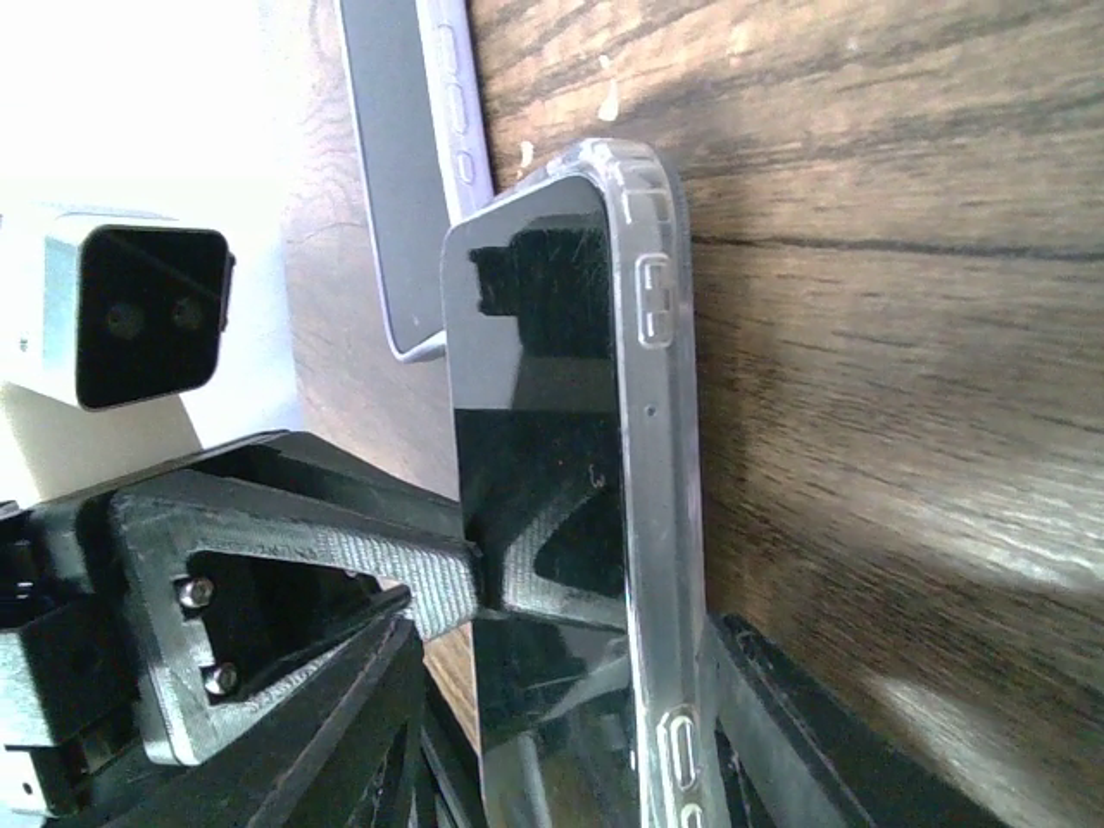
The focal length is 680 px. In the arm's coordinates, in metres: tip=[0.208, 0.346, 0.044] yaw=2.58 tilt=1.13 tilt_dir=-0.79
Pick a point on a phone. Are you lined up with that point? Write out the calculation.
Phone: at (406, 171)
Spot straight below the gripper: (605, 644)
Gap right in the picture ≈ -0.115 m
Gap up in the picture ≈ 0.078 m
Picture right, in the arm's axes = (cos(yaw), sin(yaw)) = (cos(2.58), sin(2.58)) = (-0.846, 0.533)
Picture up, in the arm's axes = (-sin(yaw), cos(yaw)) = (-0.533, -0.846)
Move = gap right × picture right + gap up × picture up = -0.115 × (-0.846, 0.533) + 0.078 × (-0.533, -0.846) = (0.056, -0.127) m
New position = tip + move = (0.208, 0.346) + (0.056, -0.127) = (0.264, 0.219) m
Distance to move = √(0.056² + (-0.127)²) = 0.139 m
Lined up (within 0.02 m)? 0.139 ≥ 0.02, so no
